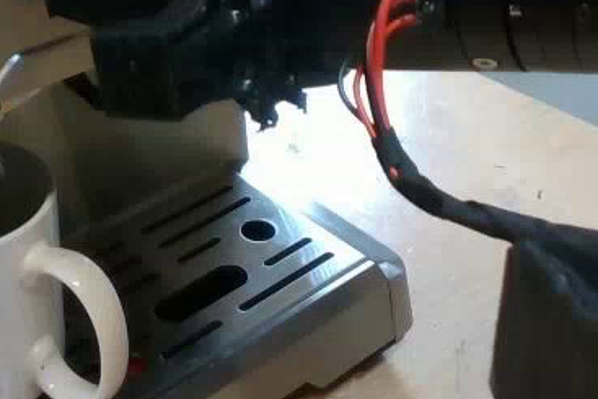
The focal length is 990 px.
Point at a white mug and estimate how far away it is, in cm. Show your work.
Position in the image: (21, 259)
Opposite edges: (45, 165), (53, 397)
Apparent span = √((53 − 45)² + (397 − 165)²) = 232 px
True span ≈ 9.8 cm
Depth = focal length × true span ÷ apparent span = 990 × 9.8 ÷ 232 = 41.8 cm
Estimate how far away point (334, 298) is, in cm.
48.9
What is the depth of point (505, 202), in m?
0.652
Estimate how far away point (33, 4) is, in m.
0.311
